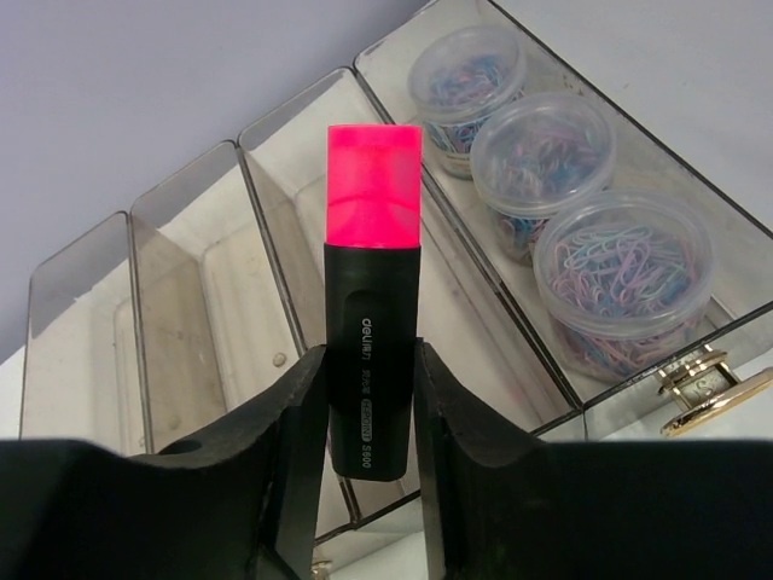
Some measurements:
Project the fingertip-to-pink highlighter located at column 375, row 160 vector onto the approach axis: how long is it in centimeters?
2.2 cm.
What's the sideways correction so the jaws line up with the pink highlighter in centimeters?
0.2 cm to the right.
